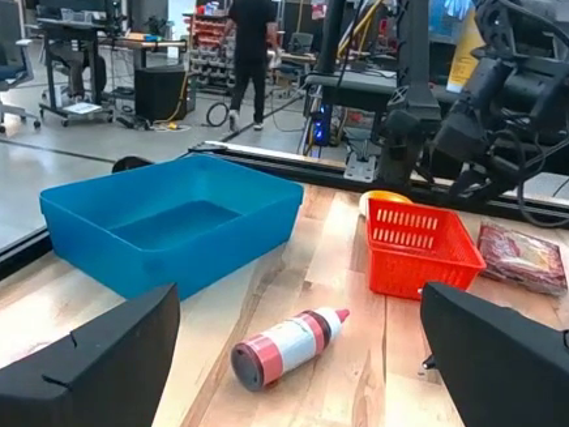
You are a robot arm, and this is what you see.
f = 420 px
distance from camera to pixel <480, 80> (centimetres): 51.6
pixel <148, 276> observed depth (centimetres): 35.3
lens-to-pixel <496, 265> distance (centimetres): 50.6
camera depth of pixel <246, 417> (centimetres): 28.7
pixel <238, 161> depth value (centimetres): 79.4
